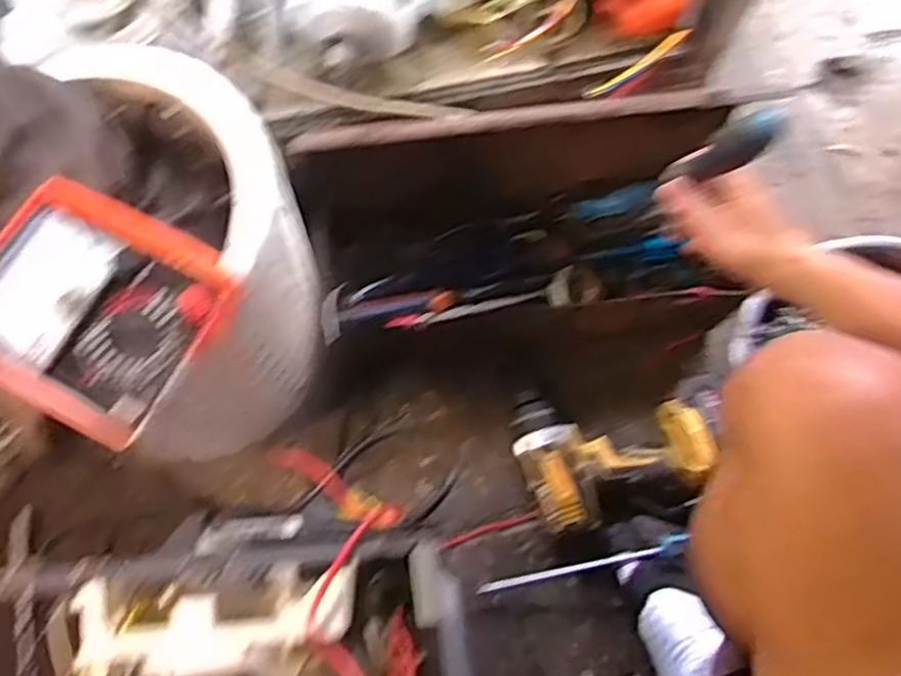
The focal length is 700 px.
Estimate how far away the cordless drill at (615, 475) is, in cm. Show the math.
Edge pixels: (511, 452), (718, 452)
Real size ~ 22.5 cm
Size in pixels = 718 - 511 = 207 px
Depth = focal length * real size / size in pixels = 700 * 22.5 / 207 = 76.1 cm
